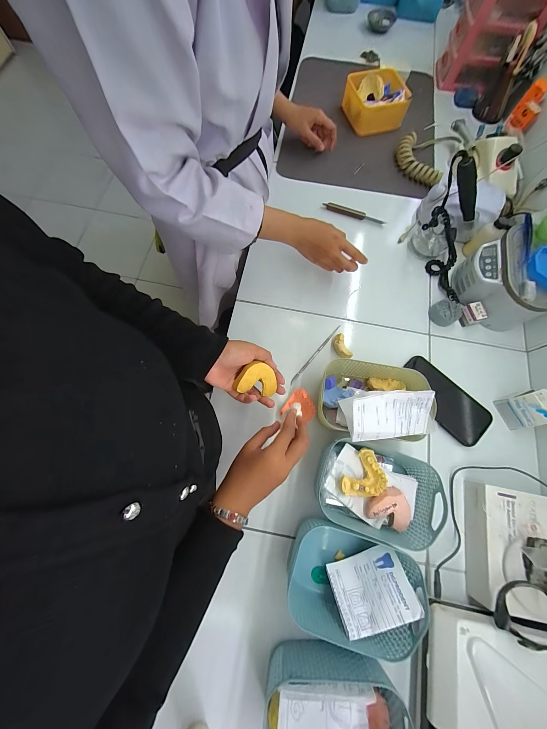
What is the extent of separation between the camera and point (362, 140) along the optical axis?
26.15 inches

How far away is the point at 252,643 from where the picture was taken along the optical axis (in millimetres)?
380

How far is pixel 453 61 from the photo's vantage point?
694 millimetres

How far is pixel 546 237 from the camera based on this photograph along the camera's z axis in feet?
1.51

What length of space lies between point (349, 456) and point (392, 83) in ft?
3.15

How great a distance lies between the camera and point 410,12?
2.765 feet

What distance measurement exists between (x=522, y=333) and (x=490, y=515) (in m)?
0.35

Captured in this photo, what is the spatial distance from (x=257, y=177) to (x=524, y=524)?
731 mm

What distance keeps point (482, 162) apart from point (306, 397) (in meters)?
0.68

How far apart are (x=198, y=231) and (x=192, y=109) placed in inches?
5.22

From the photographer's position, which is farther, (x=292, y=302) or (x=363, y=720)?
(x=292, y=302)

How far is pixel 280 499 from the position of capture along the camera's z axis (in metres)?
0.44

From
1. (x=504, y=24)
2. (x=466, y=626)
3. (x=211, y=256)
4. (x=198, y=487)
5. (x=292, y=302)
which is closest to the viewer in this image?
(x=198, y=487)

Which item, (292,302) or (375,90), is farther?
(375,90)

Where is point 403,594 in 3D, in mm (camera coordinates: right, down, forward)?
(169, 299, 340)

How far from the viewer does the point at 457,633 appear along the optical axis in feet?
1.08

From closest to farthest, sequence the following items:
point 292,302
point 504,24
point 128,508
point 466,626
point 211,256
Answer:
point 128,508 < point 466,626 < point 211,256 < point 292,302 < point 504,24

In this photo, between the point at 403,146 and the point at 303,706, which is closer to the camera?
the point at 303,706

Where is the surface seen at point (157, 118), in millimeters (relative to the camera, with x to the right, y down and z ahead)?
(-126, -267, 283)

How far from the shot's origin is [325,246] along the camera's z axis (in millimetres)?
459

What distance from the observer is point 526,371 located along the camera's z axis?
1.663 feet

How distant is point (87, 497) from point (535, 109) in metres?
1.04

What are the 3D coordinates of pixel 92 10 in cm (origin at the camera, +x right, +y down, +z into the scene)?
(-15.8, -30.9, 22.8)
